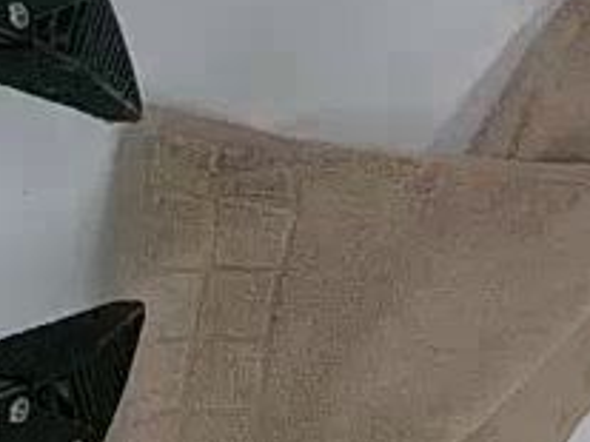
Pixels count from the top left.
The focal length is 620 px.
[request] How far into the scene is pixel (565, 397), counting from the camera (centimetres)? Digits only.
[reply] 30.0
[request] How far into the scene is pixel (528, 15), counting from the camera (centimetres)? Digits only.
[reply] 28.6
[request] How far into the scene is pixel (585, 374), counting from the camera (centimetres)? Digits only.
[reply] 30.1
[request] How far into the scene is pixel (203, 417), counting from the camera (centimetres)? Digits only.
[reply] 25.1
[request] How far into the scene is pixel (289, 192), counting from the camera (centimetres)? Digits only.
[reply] 24.5
